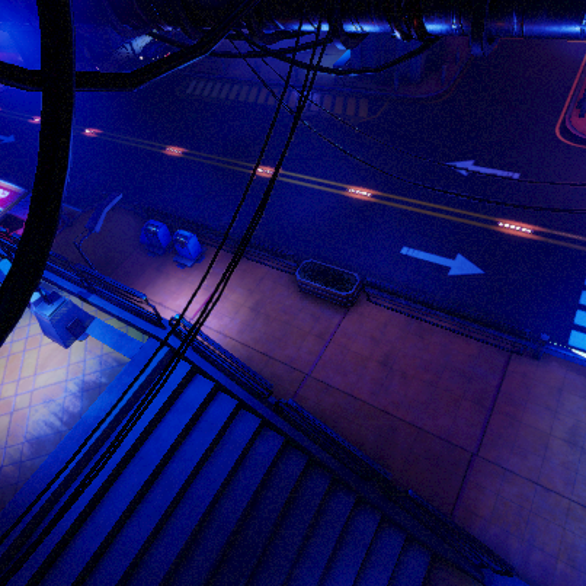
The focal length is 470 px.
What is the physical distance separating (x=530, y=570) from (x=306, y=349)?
772 centimetres

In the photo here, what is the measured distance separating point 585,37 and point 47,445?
11915 mm

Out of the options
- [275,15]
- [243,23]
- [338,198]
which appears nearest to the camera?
[275,15]

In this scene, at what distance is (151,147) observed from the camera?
2595 centimetres

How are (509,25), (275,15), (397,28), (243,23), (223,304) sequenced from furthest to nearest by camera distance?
(223,304) → (243,23) → (275,15) → (397,28) → (509,25)

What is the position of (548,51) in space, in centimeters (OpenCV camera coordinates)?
(1371, -1316, 2562)

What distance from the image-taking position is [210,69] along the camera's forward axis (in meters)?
30.2

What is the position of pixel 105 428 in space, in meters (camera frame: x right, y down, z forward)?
(-4.22, 2.98, 10.32)

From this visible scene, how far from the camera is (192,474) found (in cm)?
1072

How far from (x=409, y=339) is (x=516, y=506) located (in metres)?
5.14

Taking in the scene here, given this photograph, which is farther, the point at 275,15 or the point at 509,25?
the point at 275,15

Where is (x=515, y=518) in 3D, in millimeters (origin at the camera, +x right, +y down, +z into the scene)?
(5198, 5278, 12315)

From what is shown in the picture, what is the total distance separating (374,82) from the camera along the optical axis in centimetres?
2598

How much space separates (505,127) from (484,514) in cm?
1702

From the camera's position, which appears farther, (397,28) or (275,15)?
(275,15)

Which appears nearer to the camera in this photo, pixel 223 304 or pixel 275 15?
pixel 275 15

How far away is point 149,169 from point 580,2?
22.7 meters

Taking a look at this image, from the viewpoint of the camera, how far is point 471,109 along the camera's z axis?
23357 millimetres

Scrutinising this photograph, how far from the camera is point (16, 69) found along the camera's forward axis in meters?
2.52

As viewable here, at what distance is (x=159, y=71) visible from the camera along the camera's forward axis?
343cm

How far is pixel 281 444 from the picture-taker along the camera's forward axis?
1152 centimetres

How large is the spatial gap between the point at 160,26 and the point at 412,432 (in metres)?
12.0

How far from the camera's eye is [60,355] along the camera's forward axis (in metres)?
11.7
